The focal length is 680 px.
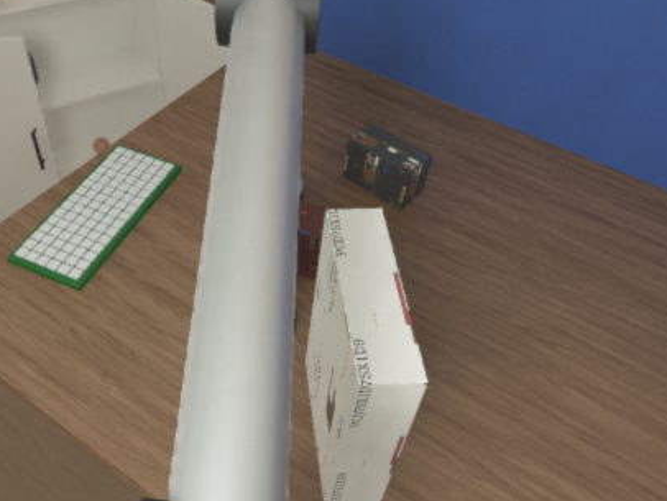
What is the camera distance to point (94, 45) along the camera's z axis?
2.12 m

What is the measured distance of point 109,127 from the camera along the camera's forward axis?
7.699ft

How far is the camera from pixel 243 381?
1.065 ft

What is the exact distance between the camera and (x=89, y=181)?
1.08 meters

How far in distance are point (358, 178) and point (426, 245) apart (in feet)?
0.55

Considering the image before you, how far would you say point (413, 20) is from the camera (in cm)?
129.1

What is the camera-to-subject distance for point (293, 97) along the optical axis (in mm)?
467

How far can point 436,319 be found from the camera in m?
0.98

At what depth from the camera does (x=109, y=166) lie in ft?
3.65

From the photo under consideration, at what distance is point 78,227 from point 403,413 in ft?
2.08

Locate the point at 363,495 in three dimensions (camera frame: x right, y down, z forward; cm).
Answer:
(3.3, 26.7, 73.4)

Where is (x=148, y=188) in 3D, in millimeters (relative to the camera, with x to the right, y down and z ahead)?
(-302, -102, 1086)

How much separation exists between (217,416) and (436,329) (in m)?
0.69

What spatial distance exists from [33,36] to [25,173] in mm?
430

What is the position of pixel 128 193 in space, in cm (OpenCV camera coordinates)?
(-33.2, -9.4, 107.5)

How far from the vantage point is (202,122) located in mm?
1244
